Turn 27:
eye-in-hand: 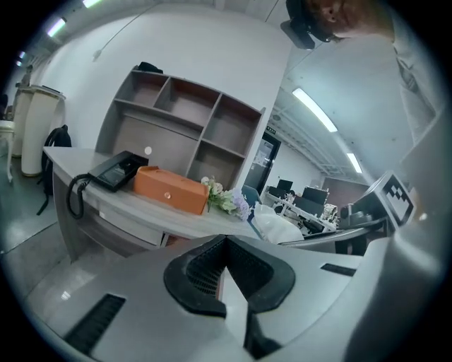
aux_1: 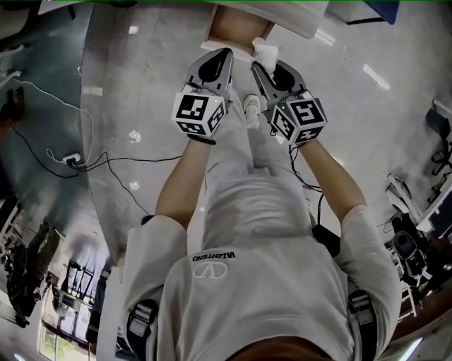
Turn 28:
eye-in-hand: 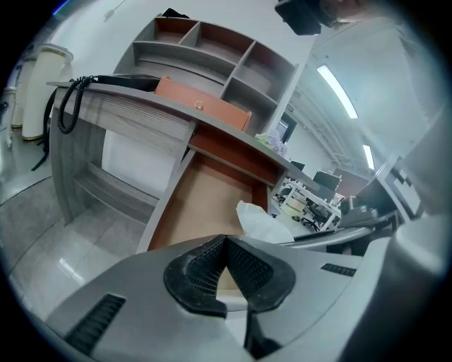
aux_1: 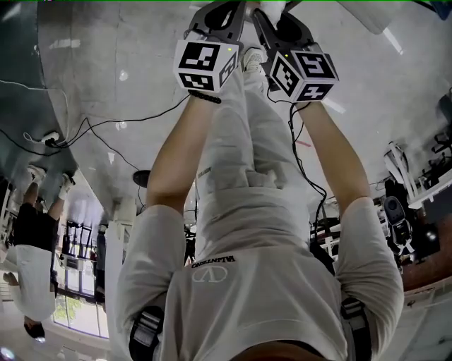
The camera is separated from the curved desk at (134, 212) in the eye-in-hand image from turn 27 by 8 inches.
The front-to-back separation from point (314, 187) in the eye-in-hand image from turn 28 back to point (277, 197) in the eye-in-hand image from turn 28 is 134 inches.
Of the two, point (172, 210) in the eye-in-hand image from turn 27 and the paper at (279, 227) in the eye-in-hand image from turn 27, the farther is point (172, 210) in the eye-in-hand image from turn 27.
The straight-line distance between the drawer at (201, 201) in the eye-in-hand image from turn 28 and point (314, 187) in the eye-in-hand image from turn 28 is 10 inches.
